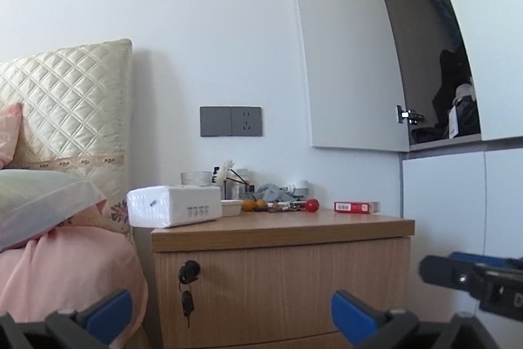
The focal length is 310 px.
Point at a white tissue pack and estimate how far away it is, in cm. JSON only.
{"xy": [154, 207], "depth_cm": 43.6}
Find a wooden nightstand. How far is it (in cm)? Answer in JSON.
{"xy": [271, 271], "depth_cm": 41.7}
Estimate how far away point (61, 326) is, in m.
0.079
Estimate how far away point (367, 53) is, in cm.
84.2
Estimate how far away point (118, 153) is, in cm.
69.2
